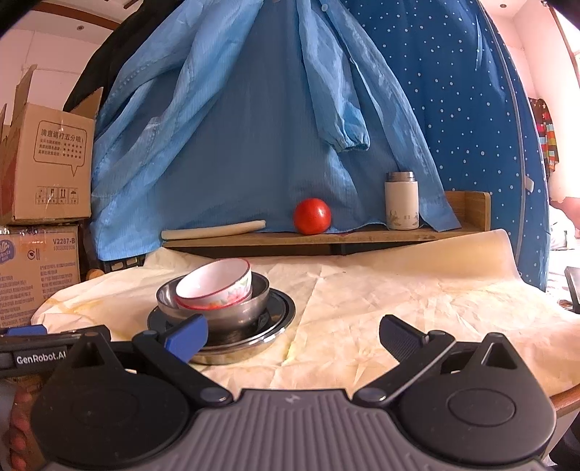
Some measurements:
Not the pixel distance, the real one: how far is the spot at [324, 272] from the spot at [487, 187]? I need it in cm. Reply in plain English.
=> Around 41.4cm, point to point.
Not the pixel distance, the real one: how far is the spot at [385, 228] from the spot at [289, 117]? I need it in cm. Reply in plain English.
=> Around 29.0cm, point to point.
Not the pixel distance, the real one: how far is the spot at [155, 185] from the spot at [83, 337]? I need it in cm. Reply in plain English.
=> Around 53.8cm, point to point.
Roughly how much farther back than the spot at [445, 323] is the spot at [155, 185]? I need it in cm. Reply in plain English.
=> 25.8cm.
How far away from the viewer does the spot at [289, 117] sit? I need it in cm. Reply in plain English.
=> About 49.0cm from the camera.
